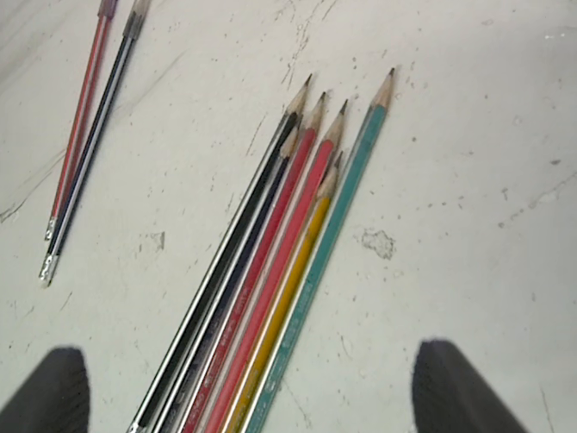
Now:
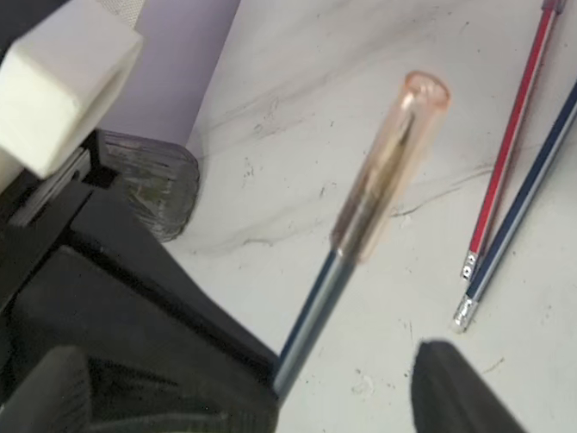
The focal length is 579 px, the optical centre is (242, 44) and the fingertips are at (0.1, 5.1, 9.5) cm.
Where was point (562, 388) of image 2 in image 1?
[103, 291]
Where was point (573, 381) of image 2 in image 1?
[109, 282]
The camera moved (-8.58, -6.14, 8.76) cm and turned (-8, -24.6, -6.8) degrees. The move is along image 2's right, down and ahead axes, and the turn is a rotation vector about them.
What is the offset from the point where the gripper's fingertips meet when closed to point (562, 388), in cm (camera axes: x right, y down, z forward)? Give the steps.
Same point in image 1: (103, 291)
Lens distortion: small
Corrected for the turn = (103, 291) rotated by (8, 24.6, 6.8) degrees = (334, 194)
Parallax in x = 334 - 562 = -228 px
Pixels from centre = 334 - 242 = 92 px
Depth = (focal length × move right - pixels from centre × move ahead) / parallax = (579 × (-8.58) - 92 × 8.76) / (-228) = (-4967.82 - 805.92) / (-228) = -5773.74 / (-228) = 25.3 cm
Right of the camera ≈ 14.0 cm
Down from the camera ≈ 14.0 cm
Offset = (right, down, depth) - fingertips = (14.0, 14.0, 25.3) - (0.1, 5.1, 9.5) = (13.9, 8.9, 15.8) cm
Between the fingers? no
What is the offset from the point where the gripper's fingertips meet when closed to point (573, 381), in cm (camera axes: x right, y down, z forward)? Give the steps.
Same point in image 1: (109, 282)
Lens distortion: small
Corrected for the turn = (109, 282) rotated by (8, 24.6, 6.8) degrees = (340, 187)
Parallax in x = 340 - 573 = -233 px
Pixels from centre = 340 - 242 = 98 px
Depth = (focal length × move right - pixels from centre × move ahead) / parallax = (579 × (-8.58) - 98 × 8.76) / (-233) = (-4967.82 - 858.48) / (-233) = -5826.3 / (-233) = 25.0 cm
Right of the camera ≈ 14.3 cm
Down from the camera ≈ 13.6 cm
Offset = (right, down, depth) - fingertips = (14.3, 13.6, 25.0) - (0.1, 5.1, 9.5) = (14.2, 8.5, 15.5) cm
Between the fingers? no
